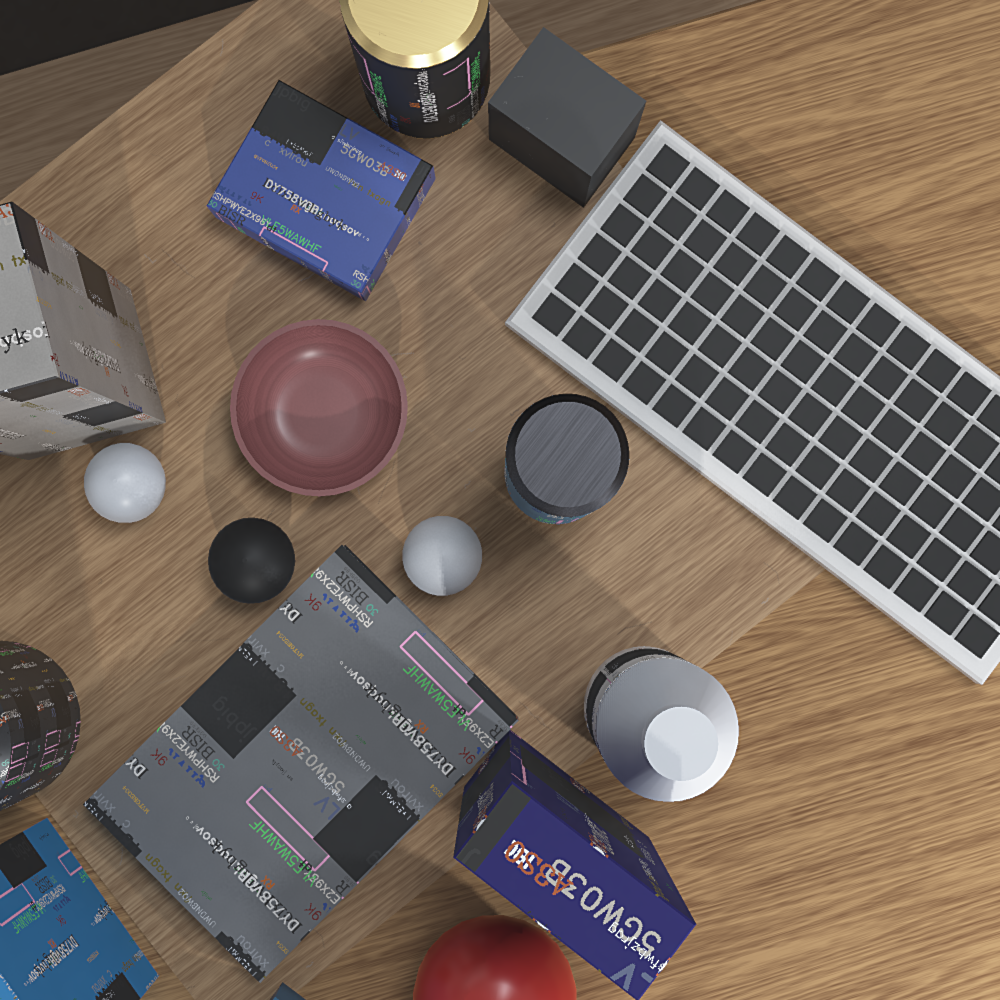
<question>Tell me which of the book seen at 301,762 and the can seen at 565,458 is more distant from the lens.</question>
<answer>the book</answer>
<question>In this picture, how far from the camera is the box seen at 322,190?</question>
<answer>76.5 cm</answer>
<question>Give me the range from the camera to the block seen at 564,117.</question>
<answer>73.0 cm</answer>
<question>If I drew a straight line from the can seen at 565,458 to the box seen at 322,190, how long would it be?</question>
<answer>21.1 cm</answer>
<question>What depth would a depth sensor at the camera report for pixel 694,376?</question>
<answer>77.3 cm</answer>
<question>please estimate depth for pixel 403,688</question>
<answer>76.5 cm</answer>
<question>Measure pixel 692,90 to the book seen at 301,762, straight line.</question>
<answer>39.7 cm</answer>
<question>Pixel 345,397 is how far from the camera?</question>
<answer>78.5 cm</answer>
